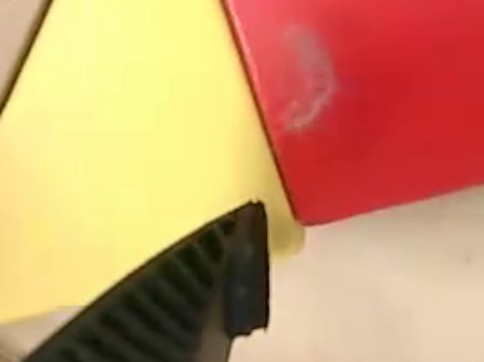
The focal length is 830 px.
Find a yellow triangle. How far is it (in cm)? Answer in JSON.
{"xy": [126, 142], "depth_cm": 14.0}
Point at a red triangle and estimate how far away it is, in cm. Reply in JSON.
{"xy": [417, 70], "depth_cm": 12.7}
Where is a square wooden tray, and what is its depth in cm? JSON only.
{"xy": [461, 346], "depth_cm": 15.1}
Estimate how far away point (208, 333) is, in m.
0.104
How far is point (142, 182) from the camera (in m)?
0.142
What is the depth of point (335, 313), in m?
0.152
